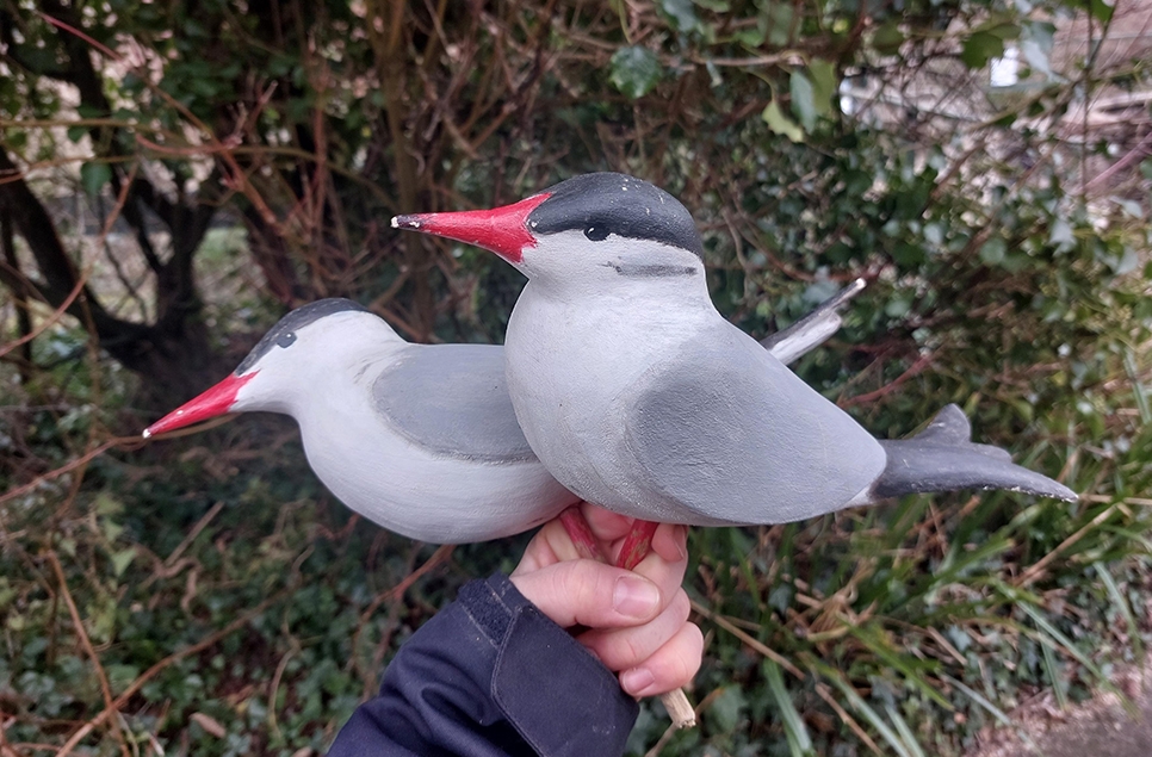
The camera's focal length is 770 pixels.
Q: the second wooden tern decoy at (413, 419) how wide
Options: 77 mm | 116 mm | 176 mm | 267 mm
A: 77 mm
